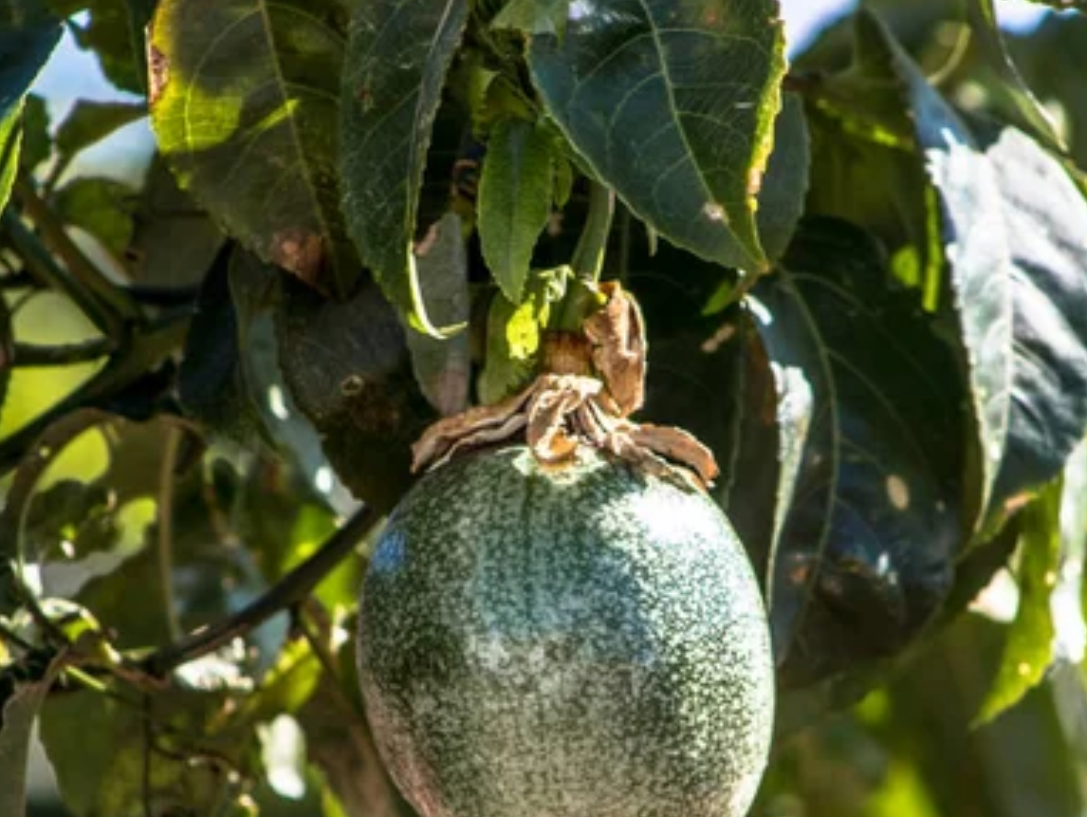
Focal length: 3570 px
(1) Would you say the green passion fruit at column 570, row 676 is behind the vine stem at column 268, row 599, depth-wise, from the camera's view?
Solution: No.
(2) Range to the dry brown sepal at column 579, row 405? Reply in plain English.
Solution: It's about 516 millimetres away.
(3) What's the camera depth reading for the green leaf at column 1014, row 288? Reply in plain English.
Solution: Estimated at 591 millimetres.
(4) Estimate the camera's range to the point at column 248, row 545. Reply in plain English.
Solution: It's roughly 688 millimetres from the lens.
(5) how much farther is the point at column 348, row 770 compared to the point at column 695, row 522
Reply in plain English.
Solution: I'd say 131 millimetres.
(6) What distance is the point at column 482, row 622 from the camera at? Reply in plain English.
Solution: 492 millimetres, roughly.
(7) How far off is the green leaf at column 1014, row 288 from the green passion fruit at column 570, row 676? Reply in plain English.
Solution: Just about 140 millimetres.
